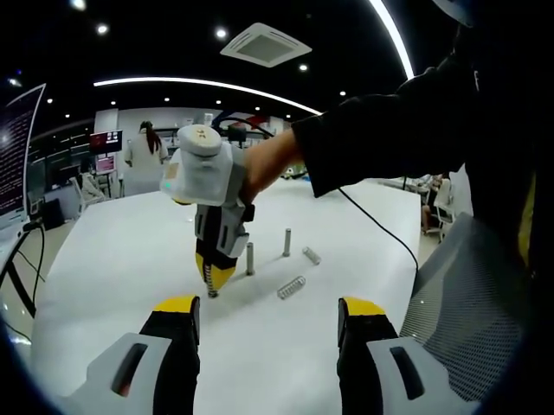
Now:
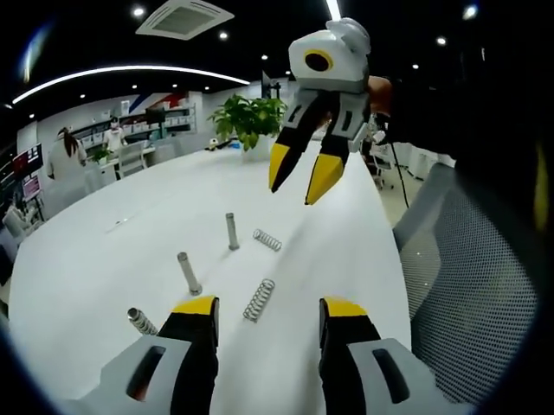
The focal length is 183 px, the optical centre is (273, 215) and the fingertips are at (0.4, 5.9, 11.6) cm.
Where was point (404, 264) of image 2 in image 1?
[409, 309]
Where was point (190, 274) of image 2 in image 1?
[251, 260]
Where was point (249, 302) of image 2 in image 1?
[283, 287]
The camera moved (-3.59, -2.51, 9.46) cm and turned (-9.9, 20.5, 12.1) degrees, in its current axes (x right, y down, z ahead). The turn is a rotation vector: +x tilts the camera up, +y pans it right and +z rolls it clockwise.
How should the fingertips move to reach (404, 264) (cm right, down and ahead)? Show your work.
In image 1: (409, 309)
Lens distortion: too large to triangulate
Estimated depth ≈ 24.4 cm
Right of the camera ≈ 22.2 cm
Down from the camera ≈ 8.3 cm
Offset = (right, down, depth) - fingertips = (22.2, 8.3, 24.4) - (0.4, 5.9, 11.6) = (21.8, 2.4, 12.8) cm
Between the fingers? no
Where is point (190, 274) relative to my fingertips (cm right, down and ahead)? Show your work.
In image 1: (251, 260)
Lens distortion: too large to triangulate
Estimated depth ≈ 17.9 cm
Right of the camera ≈ -9.0 cm
Down from the camera ≈ 6.5 cm
Offset = (right, down, depth) - fingertips = (-9.0, 6.5, 17.9) - (0.4, 5.9, 11.6) = (-9.4, 0.6, 6.3) cm
Between the fingers? no
